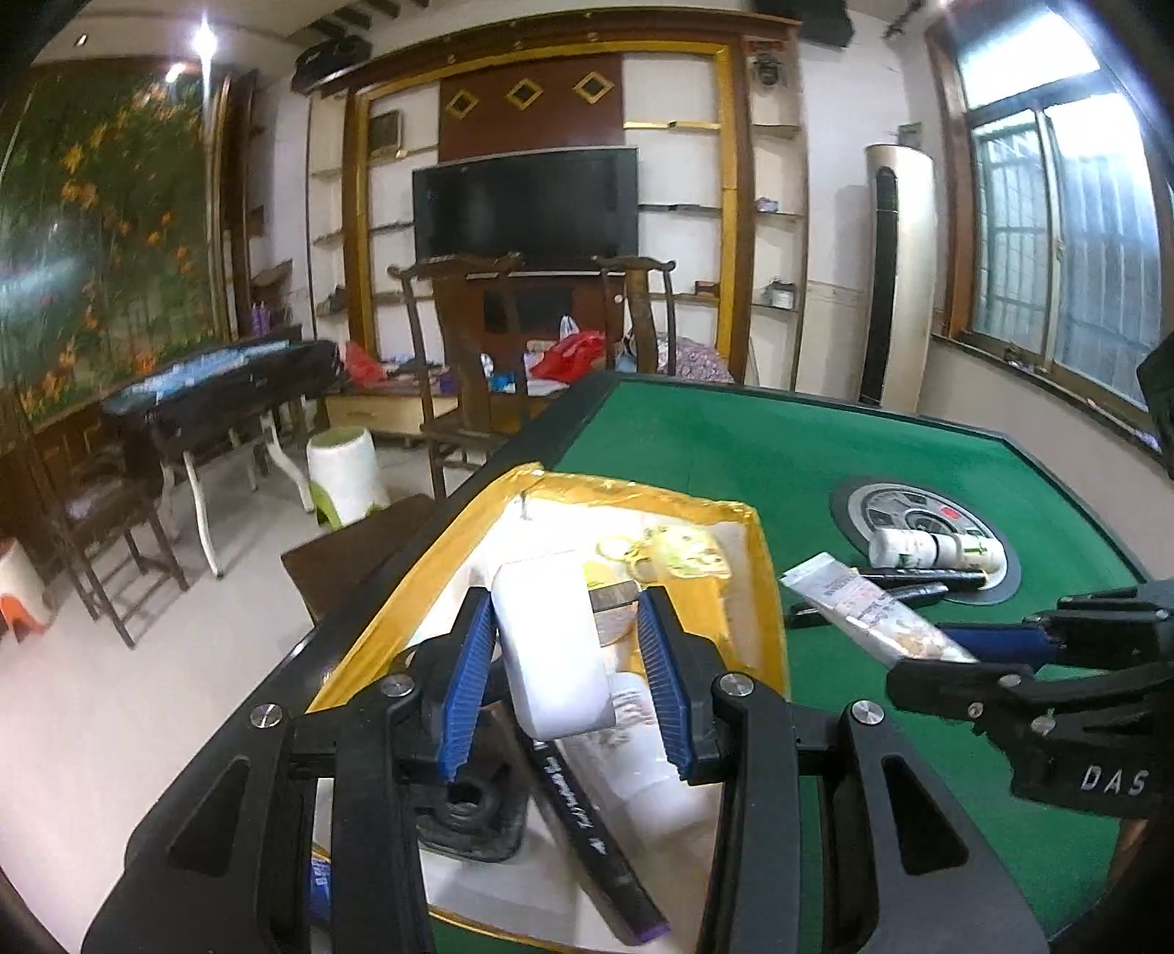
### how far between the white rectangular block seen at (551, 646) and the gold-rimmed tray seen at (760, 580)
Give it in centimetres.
17 centimetres

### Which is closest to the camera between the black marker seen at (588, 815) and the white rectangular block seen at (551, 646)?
The white rectangular block

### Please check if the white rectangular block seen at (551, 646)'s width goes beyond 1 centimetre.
Yes

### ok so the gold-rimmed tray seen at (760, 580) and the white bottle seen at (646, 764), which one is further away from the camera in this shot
The gold-rimmed tray

